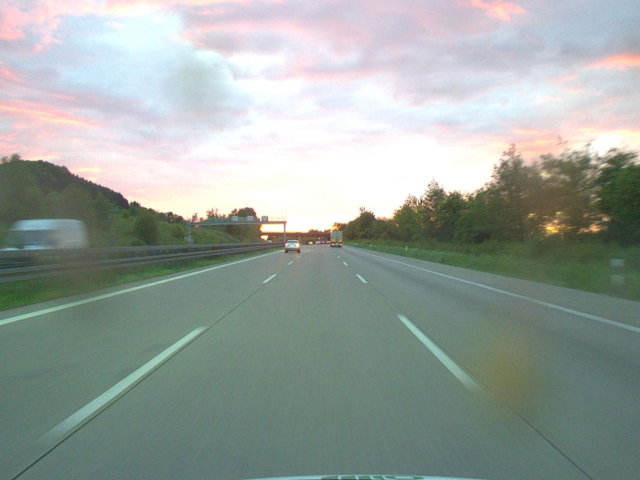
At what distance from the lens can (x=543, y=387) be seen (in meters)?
6.86

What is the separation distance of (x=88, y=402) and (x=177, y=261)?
28688 millimetres

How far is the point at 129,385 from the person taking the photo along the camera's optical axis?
274 inches

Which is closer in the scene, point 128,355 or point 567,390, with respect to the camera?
point 567,390

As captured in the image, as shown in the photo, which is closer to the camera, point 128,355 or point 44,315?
point 128,355

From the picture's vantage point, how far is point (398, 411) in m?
5.86

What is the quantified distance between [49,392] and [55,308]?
835 cm

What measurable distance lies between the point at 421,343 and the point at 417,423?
426cm

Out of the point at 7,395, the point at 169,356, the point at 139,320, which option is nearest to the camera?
the point at 7,395

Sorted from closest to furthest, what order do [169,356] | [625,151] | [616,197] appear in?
[169,356]
[616,197]
[625,151]

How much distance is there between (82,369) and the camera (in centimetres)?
774

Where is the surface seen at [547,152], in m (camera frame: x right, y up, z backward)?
(16.80, 6.14, -47.09)

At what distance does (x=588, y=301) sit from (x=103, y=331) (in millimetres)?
12154

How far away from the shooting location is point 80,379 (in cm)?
715

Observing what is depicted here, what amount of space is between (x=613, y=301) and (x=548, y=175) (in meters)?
31.4

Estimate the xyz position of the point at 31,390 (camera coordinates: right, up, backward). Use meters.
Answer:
(-2.93, -1.46, -6.66)

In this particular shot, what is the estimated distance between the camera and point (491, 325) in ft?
39.0

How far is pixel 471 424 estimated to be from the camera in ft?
18.0

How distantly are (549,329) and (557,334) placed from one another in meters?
0.57

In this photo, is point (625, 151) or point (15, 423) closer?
point (15, 423)

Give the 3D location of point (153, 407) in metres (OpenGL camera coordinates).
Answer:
(-1.52, -1.46, -5.95)

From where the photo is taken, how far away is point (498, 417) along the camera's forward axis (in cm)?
569

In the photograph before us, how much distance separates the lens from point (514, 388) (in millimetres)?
6793
